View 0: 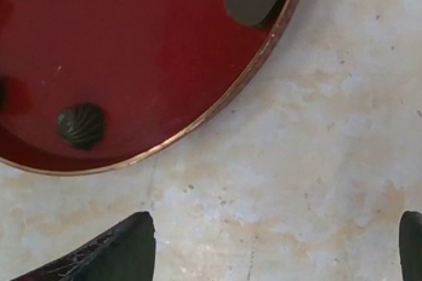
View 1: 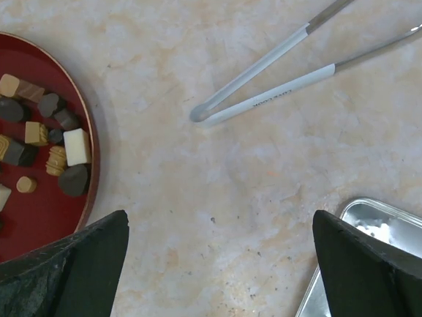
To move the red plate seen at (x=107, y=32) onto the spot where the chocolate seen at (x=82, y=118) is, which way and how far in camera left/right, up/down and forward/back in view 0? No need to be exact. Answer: 10 mm to the left; 54 mm down; 14 mm back.
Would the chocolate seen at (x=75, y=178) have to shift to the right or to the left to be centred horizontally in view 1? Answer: Right.
